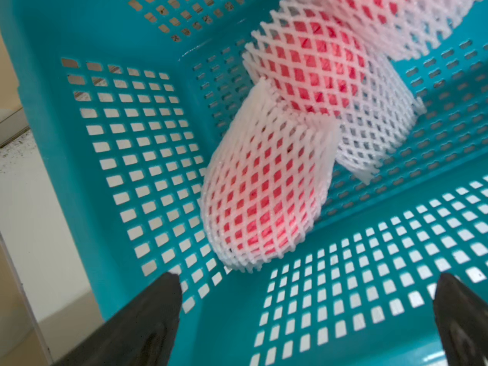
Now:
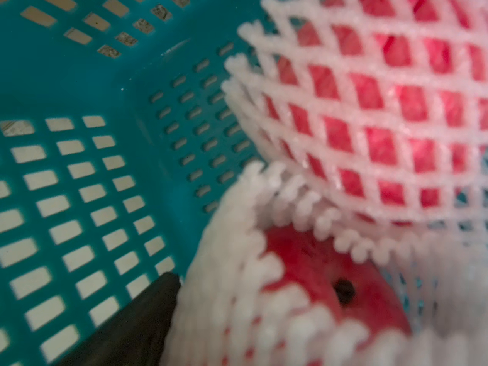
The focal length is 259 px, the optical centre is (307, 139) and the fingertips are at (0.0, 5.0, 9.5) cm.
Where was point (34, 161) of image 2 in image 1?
[140, 89]
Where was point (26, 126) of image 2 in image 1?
[136, 72]
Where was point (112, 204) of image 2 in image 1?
[173, 120]
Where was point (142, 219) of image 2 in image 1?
[187, 133]
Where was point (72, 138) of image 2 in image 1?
[154, 82]
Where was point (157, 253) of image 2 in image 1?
[194, 152]
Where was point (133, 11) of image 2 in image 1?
[194, 17]
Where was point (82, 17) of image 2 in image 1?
[169, 19]
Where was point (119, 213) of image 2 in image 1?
[176, 125]
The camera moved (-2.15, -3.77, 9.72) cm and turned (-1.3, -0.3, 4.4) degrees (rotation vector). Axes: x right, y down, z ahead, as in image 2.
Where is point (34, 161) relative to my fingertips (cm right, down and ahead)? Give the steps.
Match in image 1: (140, 89)
Lens distortion: small
Without the rotation = (140, 89) rotated by (1.3, 0.3, -4.4) degrees = (138, 96)
Disparity in x = 138 − 34 = 104 px
Pixels from centre = 138 − 307 = -169 px
Depth = (focal length × move right − pixels from centre × move ahead) / disparity = (259 × (-2.15) − (-169) × 9.72) / 104 = (-556.85 − (-1642.68)) / 104 = 1085.83 / 104 = 10.4 cm
Right of the camera = (x − centre x) × depth / focal length = (34 − 307) × 10.4 / 259 = -11.0 cm
Down from the camera = (y − centre y) × depth / focal length = (161 − 139) × 10.4 / 259 = 0.9 cm
Offset = (right, down, depth) − fingertips = (-11.0, 0.9, 10.4) − (0.0, 5.0, 9.5) = (-11.0, -4.1, 0.9) cm
Between the fingers? no
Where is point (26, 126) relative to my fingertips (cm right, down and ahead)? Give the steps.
Match in image 1: (136, 72)
Lens distortion: small
Without the rotation = (136, 72) rotated by (1.3, 0.3, -4.4) degrees = (132, 79)
Disparity in x = 132 − 26 = 106 px
Pixels from centre = 132 − 307 = -175 px
Depth = (focal length × move right − pixels from centre × move ahead) / disparity = (259 × (-2.15) − (-175) × 9.72) / 106 = (-556.85 − (-1701)) / 106 = 1144.15 / 106 = 10.8 cm
Right of the camera = (x − centre x) × depth / focal length = (26 − 307) × 10.8 / 259 = -11.7 cm
Down from the camera = (y − centre y) × depth / focal length = (126 − 139) × 10.8 / 259 = -0.5 cm
Offset = (right, down, depth) − fingertips = (-11.7, -0.5, 10.8) − (0.0, 5.0, 9.5) = (-11.7, -5.5, 1.3) cm
Between the fingers? no
